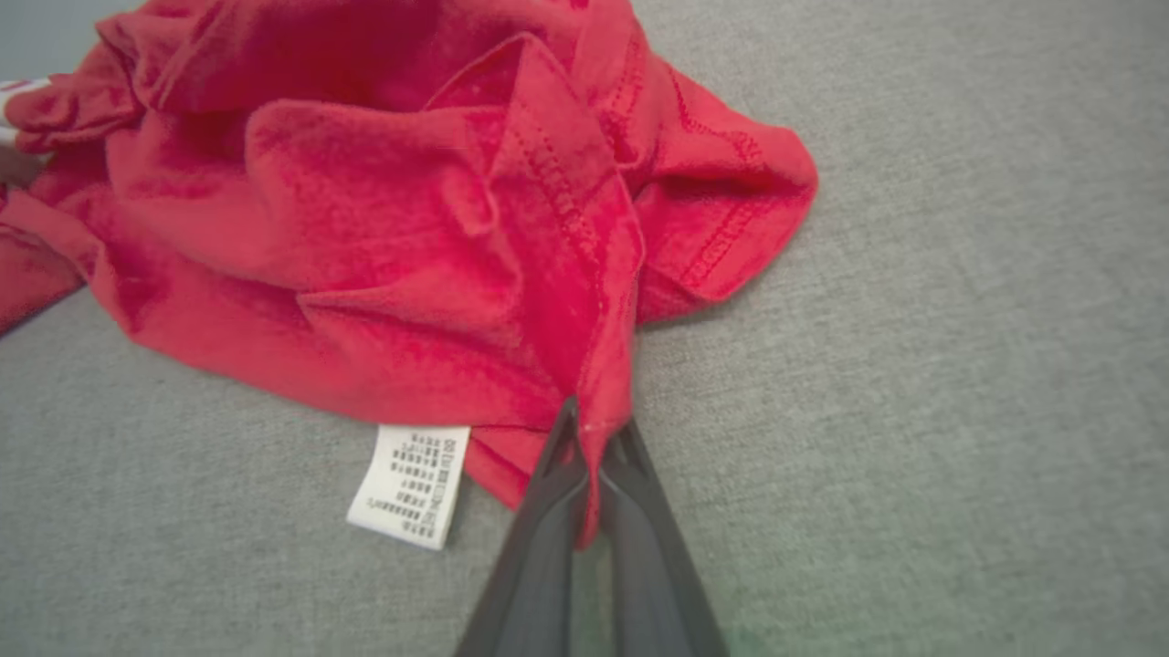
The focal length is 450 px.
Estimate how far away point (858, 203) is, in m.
0.11
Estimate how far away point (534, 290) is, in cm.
9.9
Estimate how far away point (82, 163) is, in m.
0.14
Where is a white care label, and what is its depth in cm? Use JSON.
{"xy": [410, 485], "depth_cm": 9.9}
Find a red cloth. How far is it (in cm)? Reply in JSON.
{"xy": [438, 229], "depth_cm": 10.3}
